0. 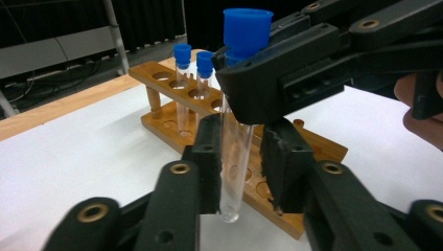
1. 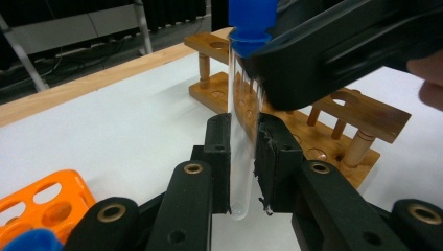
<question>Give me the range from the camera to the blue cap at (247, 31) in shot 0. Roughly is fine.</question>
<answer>8 cm</answer>
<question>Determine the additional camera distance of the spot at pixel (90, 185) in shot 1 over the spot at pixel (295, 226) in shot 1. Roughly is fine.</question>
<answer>15 cm</answer>
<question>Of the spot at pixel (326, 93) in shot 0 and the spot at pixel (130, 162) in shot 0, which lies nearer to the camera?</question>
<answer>the spot at pixel (326, 93) in shot 0</answer>
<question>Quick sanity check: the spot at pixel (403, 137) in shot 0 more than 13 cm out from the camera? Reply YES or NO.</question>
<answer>YES</answer>
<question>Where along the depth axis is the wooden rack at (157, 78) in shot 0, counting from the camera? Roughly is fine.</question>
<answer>26 cm</answer>
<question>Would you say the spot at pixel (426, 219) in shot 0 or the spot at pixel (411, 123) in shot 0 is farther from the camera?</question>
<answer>the spot at pixel (411, 123) in shot 0</answer>
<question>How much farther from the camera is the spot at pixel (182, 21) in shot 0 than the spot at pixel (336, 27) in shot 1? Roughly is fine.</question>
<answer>244 cm</answer>
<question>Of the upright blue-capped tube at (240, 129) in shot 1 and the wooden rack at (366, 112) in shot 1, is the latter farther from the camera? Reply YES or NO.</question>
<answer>YES</answer>
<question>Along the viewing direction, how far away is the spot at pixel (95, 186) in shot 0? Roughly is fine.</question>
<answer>24 cm</answer>
